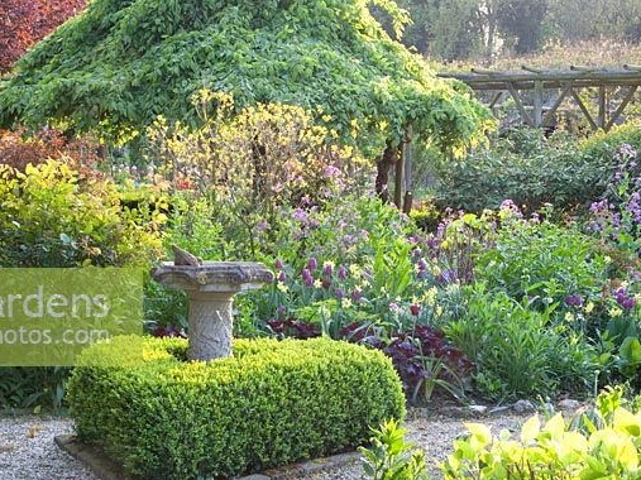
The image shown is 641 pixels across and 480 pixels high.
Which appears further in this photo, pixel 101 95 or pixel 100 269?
pixel 101 95

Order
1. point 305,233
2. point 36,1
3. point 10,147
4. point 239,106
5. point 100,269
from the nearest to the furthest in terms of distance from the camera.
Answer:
1. point 100,269
2. point 305,233
3. point 239,106
4. point 10,147
5. point 36,1

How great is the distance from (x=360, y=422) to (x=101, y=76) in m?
5.70

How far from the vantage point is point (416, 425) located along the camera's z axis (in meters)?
4.68

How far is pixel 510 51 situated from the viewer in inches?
1317

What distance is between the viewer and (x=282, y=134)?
271 inches

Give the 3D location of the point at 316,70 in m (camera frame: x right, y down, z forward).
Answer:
(-0.03, -1.58, 8.79)

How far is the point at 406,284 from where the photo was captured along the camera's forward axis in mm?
5724

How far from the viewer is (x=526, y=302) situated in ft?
19.1

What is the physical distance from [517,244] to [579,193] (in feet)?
14.5

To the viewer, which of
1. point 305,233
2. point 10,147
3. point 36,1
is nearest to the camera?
point 305,233

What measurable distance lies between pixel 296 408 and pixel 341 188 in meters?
2.79

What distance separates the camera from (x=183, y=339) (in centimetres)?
462

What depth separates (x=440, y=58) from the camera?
109 feet

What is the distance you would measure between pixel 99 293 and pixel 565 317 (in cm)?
266

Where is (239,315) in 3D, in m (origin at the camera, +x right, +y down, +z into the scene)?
(-0.46, 0.43, 5.40)

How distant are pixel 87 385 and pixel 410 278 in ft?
7.58

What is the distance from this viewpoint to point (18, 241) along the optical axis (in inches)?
203

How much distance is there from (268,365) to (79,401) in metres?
0.90

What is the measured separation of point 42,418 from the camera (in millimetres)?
4890

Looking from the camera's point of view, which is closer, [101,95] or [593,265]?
[593,265]

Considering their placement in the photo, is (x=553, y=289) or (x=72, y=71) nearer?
(x=553, y=289)

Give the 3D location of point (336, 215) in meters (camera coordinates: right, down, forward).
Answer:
(0.11, -0.17, 6.35)
